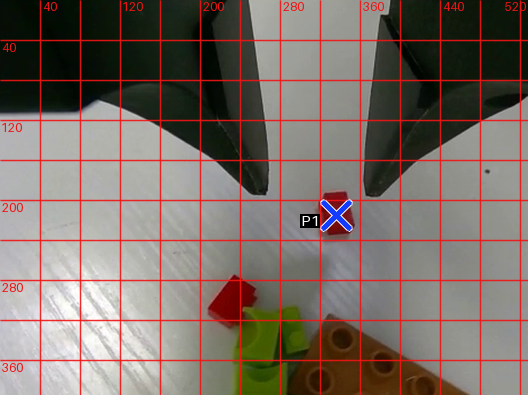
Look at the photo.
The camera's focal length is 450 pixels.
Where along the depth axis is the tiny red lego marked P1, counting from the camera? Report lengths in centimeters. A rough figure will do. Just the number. 18
